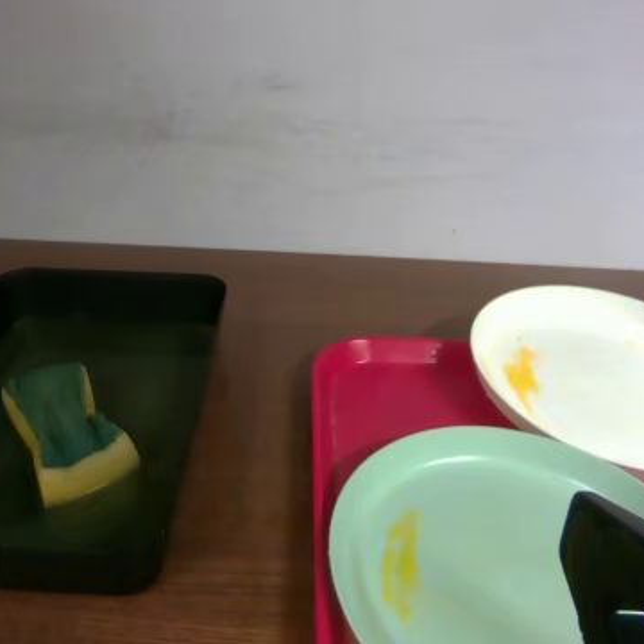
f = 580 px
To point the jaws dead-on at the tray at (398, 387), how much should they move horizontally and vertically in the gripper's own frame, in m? right: 0.083 m and down: 0.153 m
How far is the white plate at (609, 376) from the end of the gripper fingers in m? 0.399 m
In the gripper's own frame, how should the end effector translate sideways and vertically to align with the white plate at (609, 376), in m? right: 0.236 m and down: 0.145 m
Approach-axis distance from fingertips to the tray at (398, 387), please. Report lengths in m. 0.285 m
